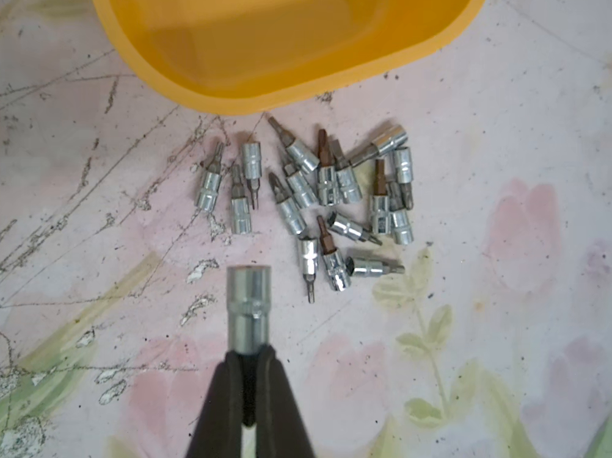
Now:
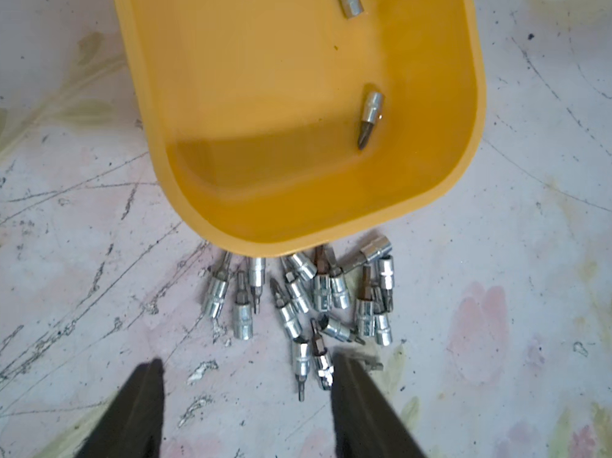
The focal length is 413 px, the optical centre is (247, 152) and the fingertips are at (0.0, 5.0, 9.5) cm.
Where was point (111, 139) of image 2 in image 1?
[88, 30]
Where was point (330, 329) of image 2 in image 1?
[338, 226]
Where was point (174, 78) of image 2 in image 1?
out of view
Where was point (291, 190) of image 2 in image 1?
[284, 74]
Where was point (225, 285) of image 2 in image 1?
[219, 179]
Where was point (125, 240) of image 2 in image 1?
[111, 134]
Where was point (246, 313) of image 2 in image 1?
[243, 207]
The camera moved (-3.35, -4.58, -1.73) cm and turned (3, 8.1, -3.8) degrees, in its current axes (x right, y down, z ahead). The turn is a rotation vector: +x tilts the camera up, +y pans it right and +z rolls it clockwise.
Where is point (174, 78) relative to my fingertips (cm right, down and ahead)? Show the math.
In image 1: out of view, so can't triangulate
Depth by eye ≈ 21.6 cm
Right of the camera ≈ -3.8 cm
Down from the camera ≈ -3.6 cm
From the fingertips = (right, down, depth) - fingertips = (-3.8, -3.6, 21.6) - (0.0, 5.0, 9.5) = (-3.8, -8.6, 12.1) cm
Between the fingers? no
